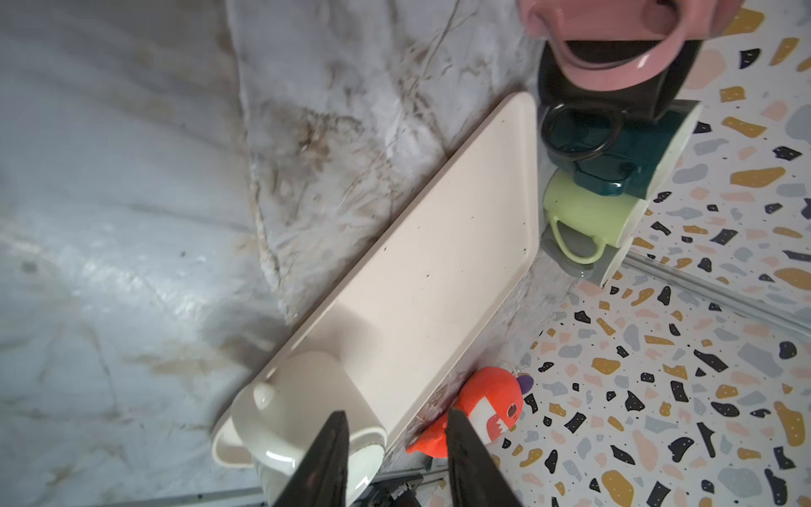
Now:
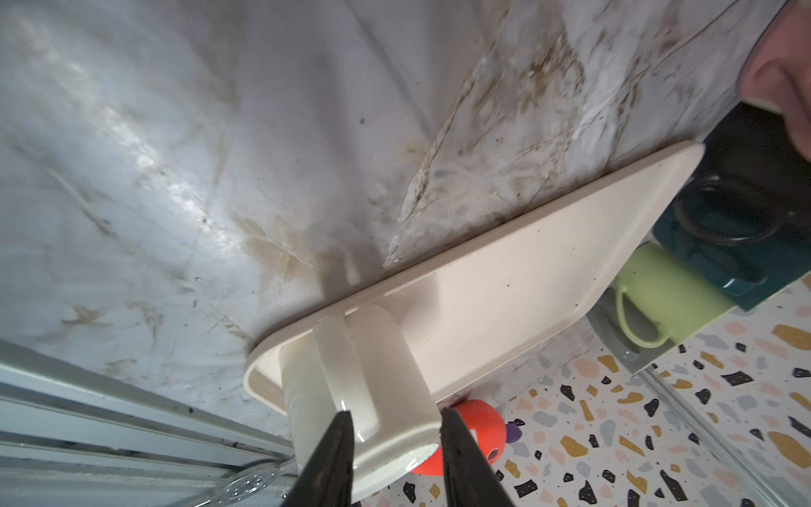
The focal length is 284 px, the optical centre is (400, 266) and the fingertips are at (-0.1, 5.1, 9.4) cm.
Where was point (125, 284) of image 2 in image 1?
[77, 439]
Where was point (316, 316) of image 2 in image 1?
[247, 387]
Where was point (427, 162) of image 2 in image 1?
[263, 245]
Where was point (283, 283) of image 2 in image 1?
[205, 378]
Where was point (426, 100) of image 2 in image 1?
[226, 213]
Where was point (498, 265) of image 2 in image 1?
[399, 268]
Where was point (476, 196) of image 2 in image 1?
[331, 239]
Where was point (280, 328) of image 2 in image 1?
[226, 407]
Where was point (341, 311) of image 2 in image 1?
[263, 376]
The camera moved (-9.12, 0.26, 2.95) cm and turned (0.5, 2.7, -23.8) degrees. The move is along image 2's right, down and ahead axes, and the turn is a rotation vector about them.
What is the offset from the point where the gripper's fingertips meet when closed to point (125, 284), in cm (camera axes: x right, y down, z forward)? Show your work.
In image 1: (77, 439)
Lens distortion: small
Corrected for the turn = (77, 439) rotated by (-0.5, -2.7, 23.8) degrees = (-4, 295)
Parallax in x = -4 - 125 = -129 px
Pixels from centre = -4 - 400 = -404 px
Depth = (focal length * move right - pixels from centre * move ahead) / parallax = (284 * (-9.12) - (-404) * 2.95) / (-129) = (-2590.08 - (-1191.8)) / (-129) = -1398.28 / (-129) = 10.8 cm
Right of the camera = (x - centre x) * depth / focal length = (125 - 400) * 10.8 / 284 = -10.5 cm
Down from the camera = (y - centre y) * depth / focal length = (284 - 266) * 10.8 / 284 = 0.7 cm
From the fingertips = (right, down, depth) - fingertips = (-10.5, 0.7, 10.8) - (-0.1, 5.1, 9.4) = (-10.4, -4.4, 1.4) cm
Between the fingers? no
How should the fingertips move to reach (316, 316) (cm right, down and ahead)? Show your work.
In image 1: (247, 387)
Lens distortion: small
Corrected for the turn = (247, 387) rotated by (-0.5, -2.7, 23.8) degrees = (191, 316)
Parallax in x = 191 - 316 = -125 px
Pixels from centre = 191 - 400 = -209 px
Depth = (focal length * move right - pixels from centre * move ahead) / parallax = (284 * (-9.12) - (-209) * 2.95) / (-125) = (-2590.08 - (-616.55)) / (-125) = -1973.53 / (-125) = 15.8 cm
Right of the camera ≈ -4.7 cm
Down from the camera ≈ 2.6 cm
From the fingertips = (right, down, depth) - fingertips = (-4.7, 2.6, 15.8) - (-0.1, 5.1, 9.4) = (-4.6, -2.5, 6.4) cm
Between the fingers? no
